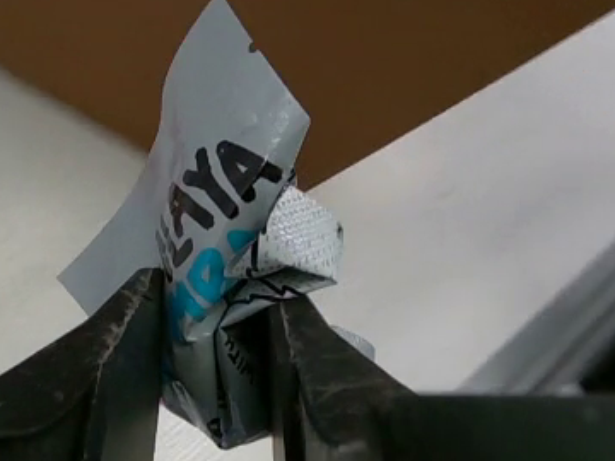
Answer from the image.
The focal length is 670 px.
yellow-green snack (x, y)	yellow-green snack not found
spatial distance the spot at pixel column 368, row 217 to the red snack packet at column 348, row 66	not found
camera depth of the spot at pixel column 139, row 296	12.2 centimeters
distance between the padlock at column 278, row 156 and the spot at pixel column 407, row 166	not found
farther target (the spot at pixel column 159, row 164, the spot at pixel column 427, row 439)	the spot at pixel column 159, row 164
